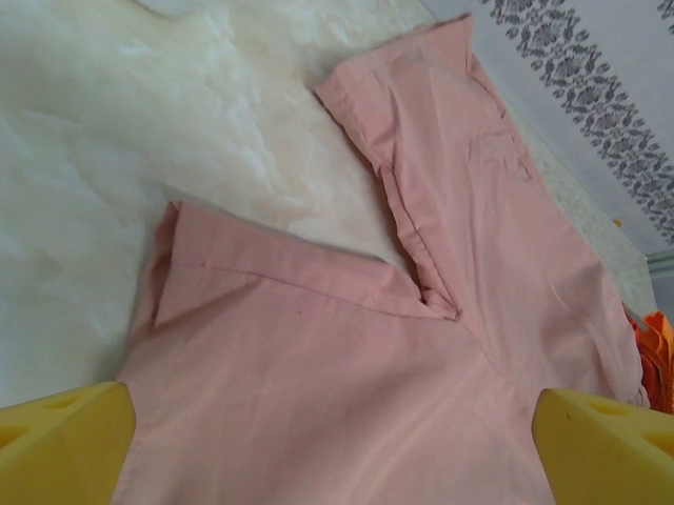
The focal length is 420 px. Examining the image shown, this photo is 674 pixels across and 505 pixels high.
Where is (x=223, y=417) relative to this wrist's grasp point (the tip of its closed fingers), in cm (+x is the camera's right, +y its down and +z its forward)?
(-5.0, 4.1, 9.9)

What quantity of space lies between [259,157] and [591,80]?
51.7cm

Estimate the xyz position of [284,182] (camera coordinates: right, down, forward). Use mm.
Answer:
(-28, -46, 258)

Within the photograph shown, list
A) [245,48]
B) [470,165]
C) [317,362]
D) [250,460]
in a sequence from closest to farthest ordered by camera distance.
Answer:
[250,460]
[317,362]
[245,48]
[470,165]

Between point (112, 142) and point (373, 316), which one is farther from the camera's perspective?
point (373, 316)

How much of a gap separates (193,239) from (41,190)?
6.5 cm

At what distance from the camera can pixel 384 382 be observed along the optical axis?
259 mm

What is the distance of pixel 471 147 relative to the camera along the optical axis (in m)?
0.44

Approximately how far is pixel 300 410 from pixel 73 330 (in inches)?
4.56

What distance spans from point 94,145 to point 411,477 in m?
0.26

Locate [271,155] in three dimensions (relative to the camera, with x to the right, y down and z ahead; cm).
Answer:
(-3.7, -6.3, 25.7)

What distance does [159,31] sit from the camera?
0.757 feet

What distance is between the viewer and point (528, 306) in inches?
16.42

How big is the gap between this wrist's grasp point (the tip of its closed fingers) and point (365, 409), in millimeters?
163

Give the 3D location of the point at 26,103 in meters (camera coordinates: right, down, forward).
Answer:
(-0.131, -0.066, 0.177)

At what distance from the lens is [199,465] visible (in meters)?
0.18

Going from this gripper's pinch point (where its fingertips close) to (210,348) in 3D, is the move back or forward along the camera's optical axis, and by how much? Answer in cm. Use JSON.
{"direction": "forward", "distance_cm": 10.5}

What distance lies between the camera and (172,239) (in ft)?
0.65

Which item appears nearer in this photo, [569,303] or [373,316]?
[373,316]

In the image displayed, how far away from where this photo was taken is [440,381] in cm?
28.7

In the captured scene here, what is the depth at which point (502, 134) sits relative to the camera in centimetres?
50.4

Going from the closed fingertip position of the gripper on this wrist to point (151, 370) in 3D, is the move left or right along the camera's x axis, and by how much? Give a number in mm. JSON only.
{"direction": "left", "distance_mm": 78}

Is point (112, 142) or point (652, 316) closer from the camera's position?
point (112, 142)

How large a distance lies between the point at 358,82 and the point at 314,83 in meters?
0.03

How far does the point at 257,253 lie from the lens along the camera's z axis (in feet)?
0.74

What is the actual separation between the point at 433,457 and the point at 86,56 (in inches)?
12.03

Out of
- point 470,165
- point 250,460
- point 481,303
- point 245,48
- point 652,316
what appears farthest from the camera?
point 652,316
